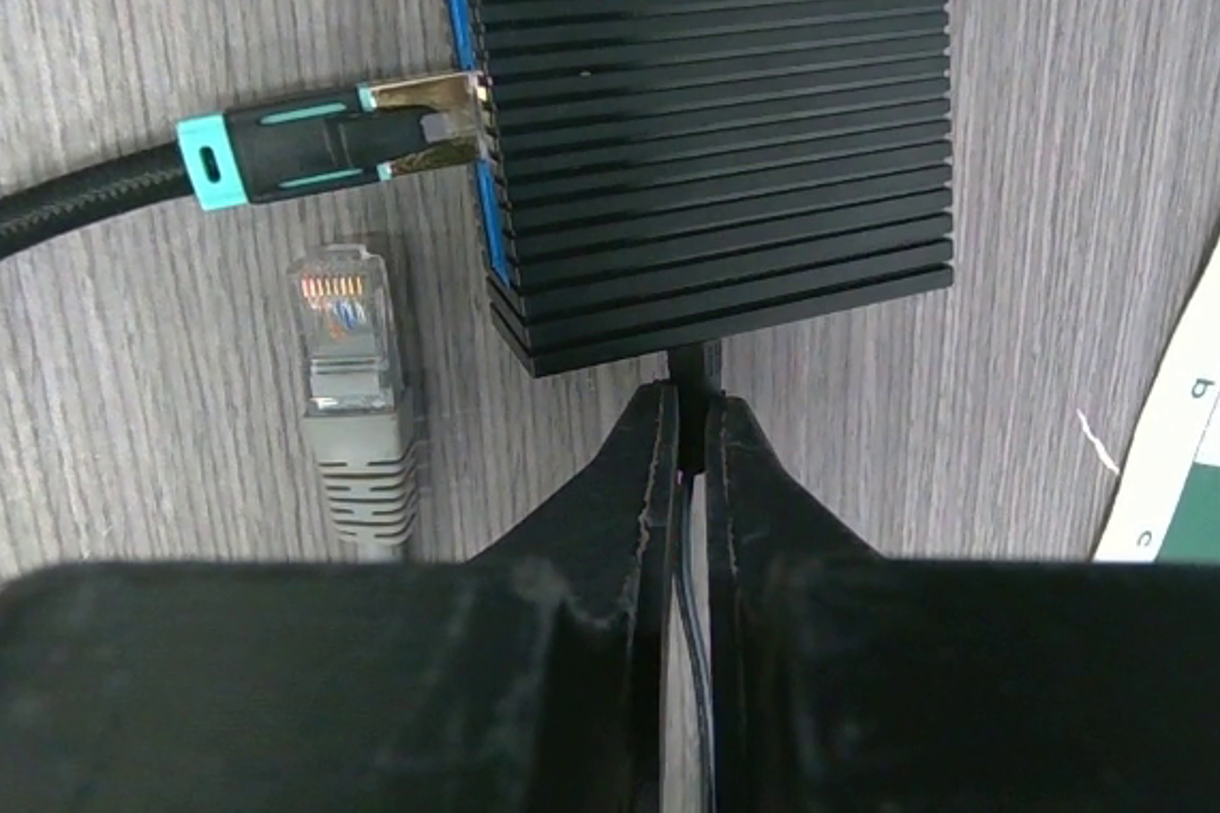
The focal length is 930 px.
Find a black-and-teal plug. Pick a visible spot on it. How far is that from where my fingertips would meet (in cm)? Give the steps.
Where the fingertips would meet: at (691, 407), depth: about 14.9 cm
Black-and-teal plug: at (343, 137), depth: about 11.3 cm
Forward = object depth - fingertip depth = 11.3 - 14.9 = -3.6 cm
Right of the fingertips: about -4.2 cm
Down from the fingertips: about -3.7 cm
Straight-line distance = sqrt(forward^2 + right^2 + down^2) = sqrt((-3.6)^2 + (-4.2)^2 + (-3.7)^2) = 6.7 cm
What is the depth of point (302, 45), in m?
0.123
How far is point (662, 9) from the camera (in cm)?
11.2
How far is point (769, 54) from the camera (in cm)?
11.7
